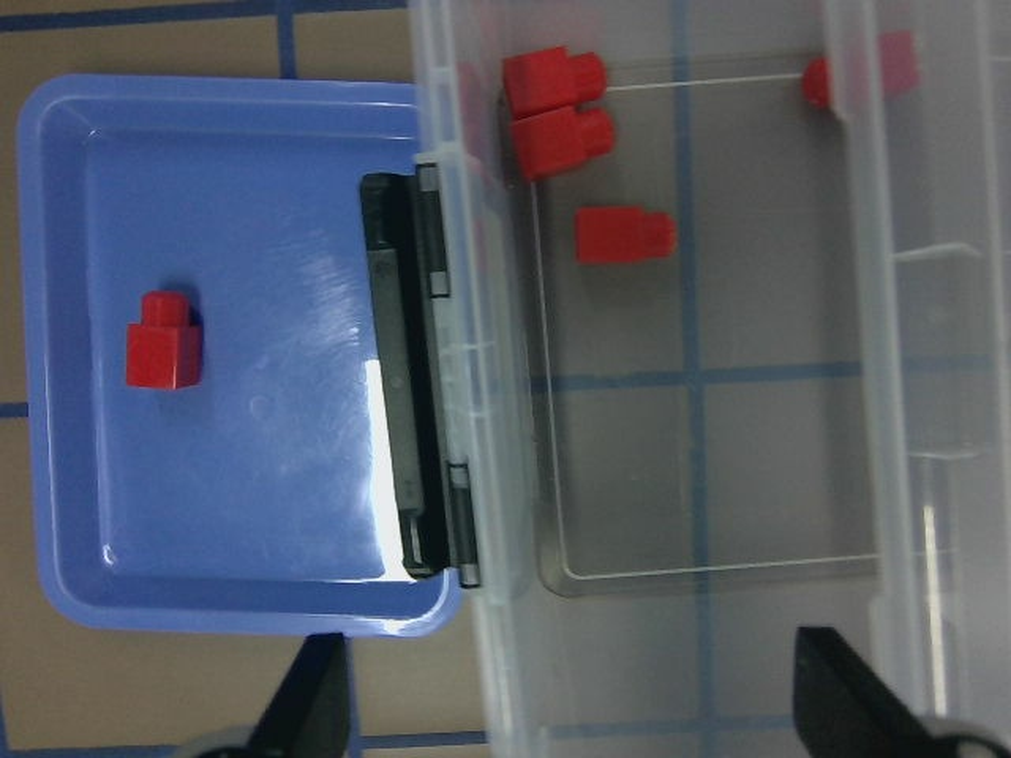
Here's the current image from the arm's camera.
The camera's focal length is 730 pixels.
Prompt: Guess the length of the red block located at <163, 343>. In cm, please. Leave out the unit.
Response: 5.8

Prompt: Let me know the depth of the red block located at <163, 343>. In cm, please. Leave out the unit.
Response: 43.0

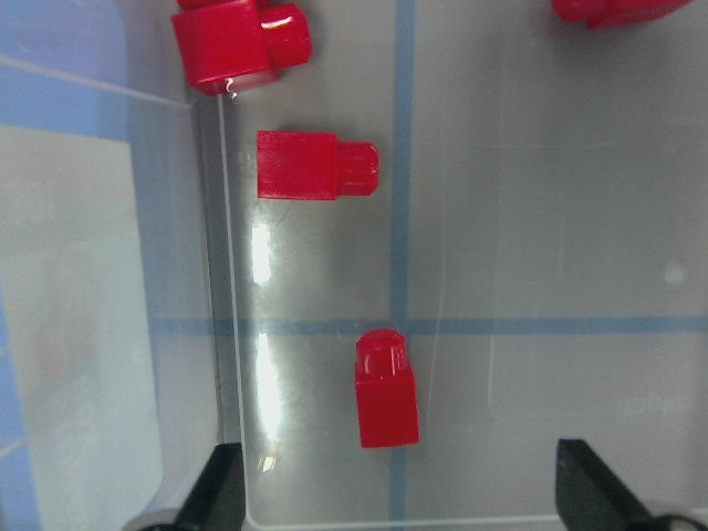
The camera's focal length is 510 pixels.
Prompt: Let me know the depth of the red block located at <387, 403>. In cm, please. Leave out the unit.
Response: 25.9

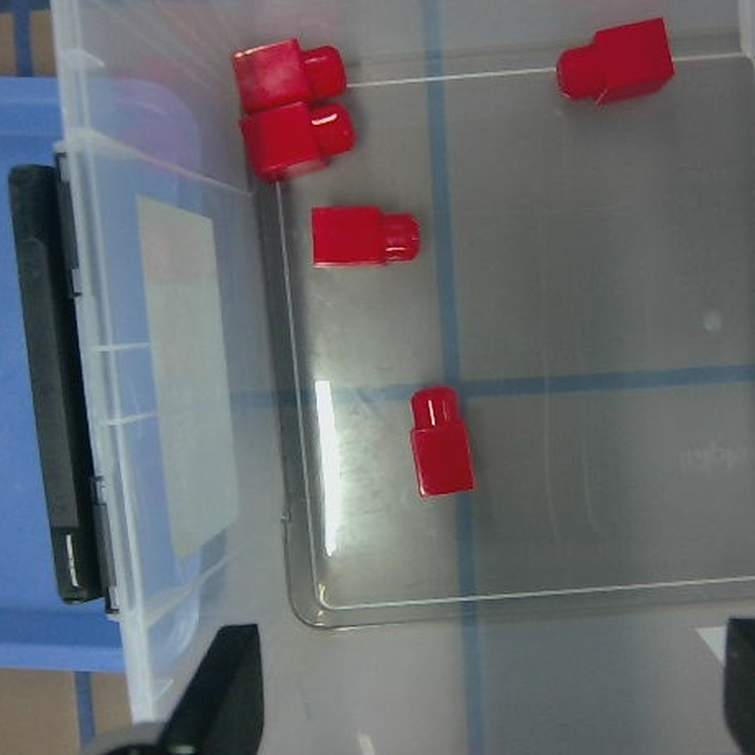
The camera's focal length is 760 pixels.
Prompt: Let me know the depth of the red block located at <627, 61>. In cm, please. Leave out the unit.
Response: 40.1

